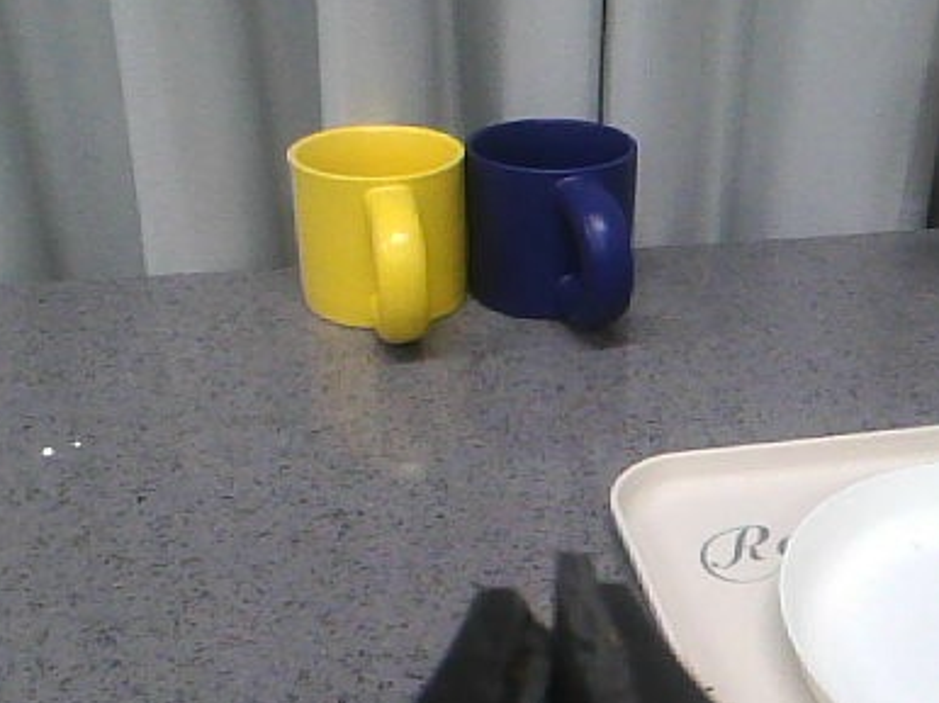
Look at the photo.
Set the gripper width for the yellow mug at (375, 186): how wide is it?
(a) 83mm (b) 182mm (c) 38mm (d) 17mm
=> a
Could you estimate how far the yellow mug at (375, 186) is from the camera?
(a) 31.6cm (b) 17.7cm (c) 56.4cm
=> c
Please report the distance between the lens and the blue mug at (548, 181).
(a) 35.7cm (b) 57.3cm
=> b
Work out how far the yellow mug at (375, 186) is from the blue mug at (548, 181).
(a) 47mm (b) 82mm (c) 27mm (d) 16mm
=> b
